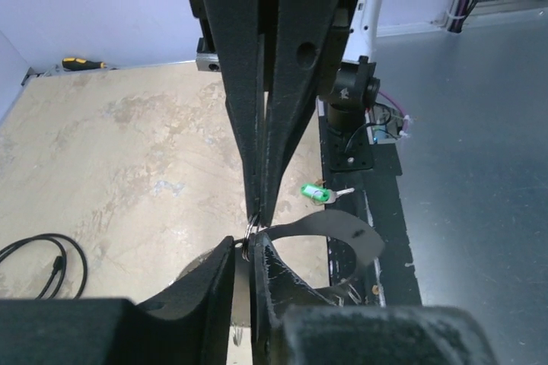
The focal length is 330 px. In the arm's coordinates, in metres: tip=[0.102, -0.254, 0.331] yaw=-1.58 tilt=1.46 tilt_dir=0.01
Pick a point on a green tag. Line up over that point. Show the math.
Green tag: pixel (312, 190)
Spot straight below the gripper: (298, 351)
Gap right in the image ~ 0.038 m
Gap up in the image ~ 0.232 m
Image right, in the arm's axes = (cos(yaw), sin(yaw)) = (cos(-1.58), sin(-1.58)) = (-0.009, -1.000)
Image up, in the arm's axes = (-sin(yaw), cos(yaw)) = (1.000, -0.009)
Move = gap right * image right + gap up * image up = 0.038 * (-0.009, -1.000) + 0.232 * (1.000, -0.009) = (0.232, -0.040) m
New position = tip + move = (0.102, -0.254) + (0.232, -0.040) = (0.334, -0.294) m
Distance to move = sqrt(0.232**2 + (-0.040)**2) = 0.235 m
Lined up to begin with (within 0.02 m)? 0.235 >= 0.02, so no
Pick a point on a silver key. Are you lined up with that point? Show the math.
Silver key: pixel (336, 194)
Spot straight below the gripper: (298, 351)
Gap right in the image ~ 0.075 m
Gap up in the image ~ 0.221 m
Image right, in the arm's axes = (cos(yaw), sin(yaw)) = (cos(-1.58), sin(-1.58)) = (-0.009, -1.000)
Image up, in the arm's axes = (-sin(yaw), cos(yaw)) = (1.000, -0.009)
Move = gap right * image right + gap up * image up = 0.075 * (-0.009, -1.000) + 0.221 * (1.000, -0.009) = (0.220, -0.077) m
New position = tip + move = (0.102, -0.254) + (0.220, -0.077) = (0.322, -0.331) m
Distance to move = sqrt(0.220**2 + (-0.077)**2) = 0.233 m
Lined up (within 0.02 m)? 0.233 >= 0.02, so no
